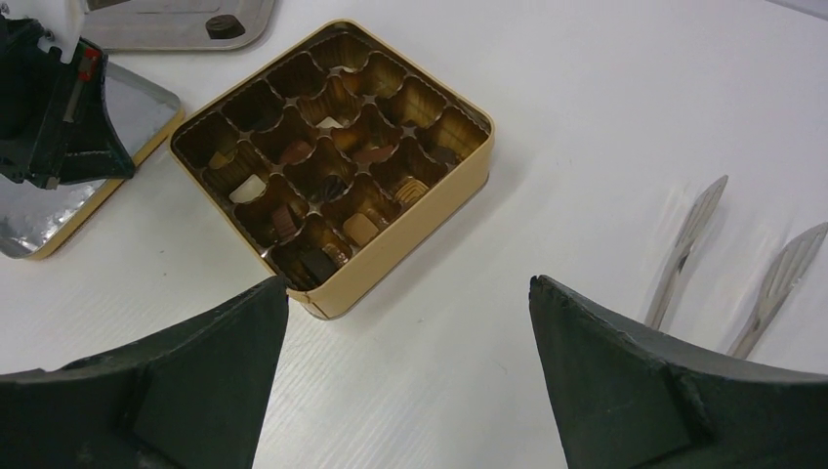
### How far ahead of the fingertips, along the approach axis, is the gold tin near x=343, y=98? Measure in cm. Answer in a sentence.
The gold tin near x=343, y=98 is 21.7 cm ahead.

### Which direction, left or right, aligns the end effector with the slotted metal utensil near x=795, y=258? Tell me briefly.
Right.

### Is the gold tin near x=343, y=98 right of the gripper or left of it? Tell me briefly.
From what I can see, left.

